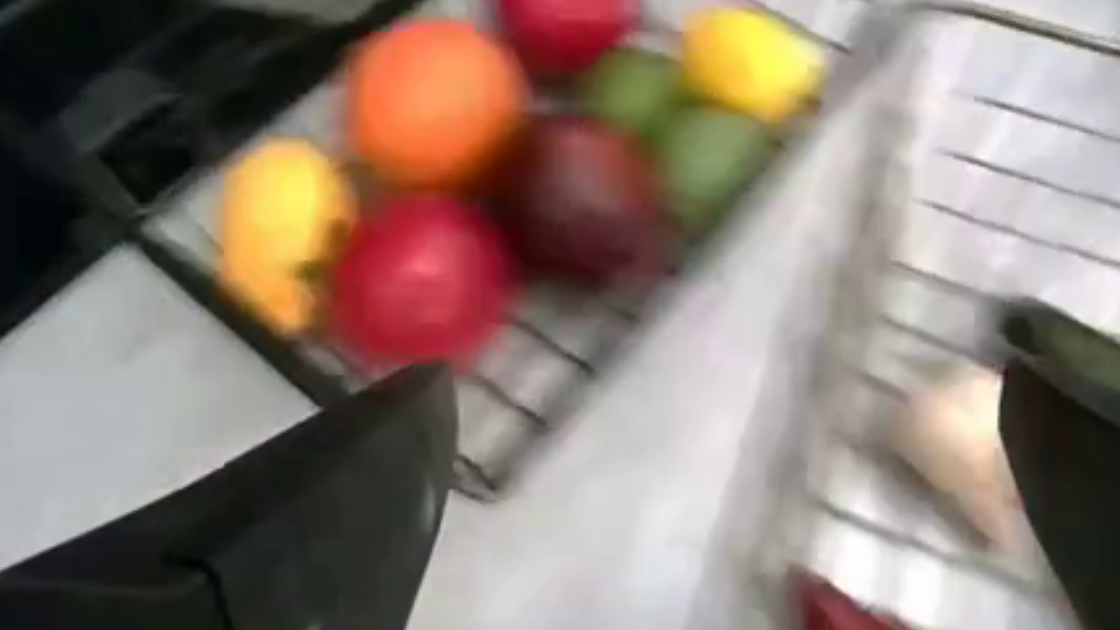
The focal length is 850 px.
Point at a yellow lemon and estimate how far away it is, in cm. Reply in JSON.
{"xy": [748, 58], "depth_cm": 36.8}
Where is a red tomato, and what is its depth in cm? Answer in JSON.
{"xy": [423, 266], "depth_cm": 29.4}
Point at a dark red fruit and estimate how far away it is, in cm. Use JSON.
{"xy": [584, 219], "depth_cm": 31.0}
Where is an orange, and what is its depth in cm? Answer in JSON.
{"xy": [436, 79], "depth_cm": 32.9}
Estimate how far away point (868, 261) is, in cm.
36.8
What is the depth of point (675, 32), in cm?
43.3
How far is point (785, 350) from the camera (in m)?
0.346
